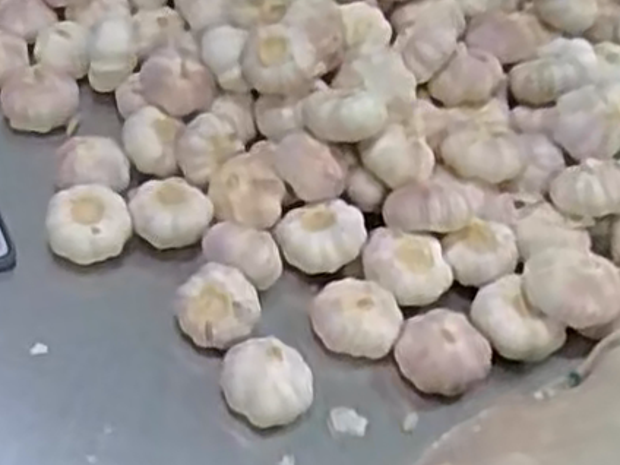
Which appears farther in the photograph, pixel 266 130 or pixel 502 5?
pixel 502 5

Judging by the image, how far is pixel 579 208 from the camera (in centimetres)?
79.6

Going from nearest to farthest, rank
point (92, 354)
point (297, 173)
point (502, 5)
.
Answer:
1. point (92, 354)
2. point (297, 173)
3. point (502, 5)

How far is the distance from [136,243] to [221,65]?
0.531ft

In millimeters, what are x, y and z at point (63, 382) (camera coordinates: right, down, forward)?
(-165, 102, 670)

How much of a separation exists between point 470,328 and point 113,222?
252mm

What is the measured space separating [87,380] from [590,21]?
532 mm

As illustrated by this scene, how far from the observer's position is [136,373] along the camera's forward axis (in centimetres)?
68.6

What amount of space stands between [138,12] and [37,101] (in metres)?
0.133

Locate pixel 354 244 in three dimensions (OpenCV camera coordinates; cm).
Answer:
(2.9, 0.9, 74.5)

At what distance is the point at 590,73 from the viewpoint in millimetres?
870

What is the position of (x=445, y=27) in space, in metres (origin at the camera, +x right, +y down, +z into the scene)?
(0.104, -0.166, 0.858)

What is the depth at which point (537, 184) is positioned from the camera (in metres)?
0.819

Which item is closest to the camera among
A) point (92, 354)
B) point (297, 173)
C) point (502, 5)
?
point (92, 354)

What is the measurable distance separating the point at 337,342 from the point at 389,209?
0.373 ft

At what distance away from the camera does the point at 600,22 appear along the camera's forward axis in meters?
0.934

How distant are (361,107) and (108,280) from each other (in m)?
0.221

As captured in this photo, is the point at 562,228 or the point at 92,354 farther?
the point at 562,228

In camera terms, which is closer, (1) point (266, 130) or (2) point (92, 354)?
(2) point (92, 354)

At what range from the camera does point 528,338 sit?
731 millimetres

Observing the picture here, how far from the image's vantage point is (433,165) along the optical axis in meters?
0.805

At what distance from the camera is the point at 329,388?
2.381ft

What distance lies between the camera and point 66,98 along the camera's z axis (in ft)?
2.628
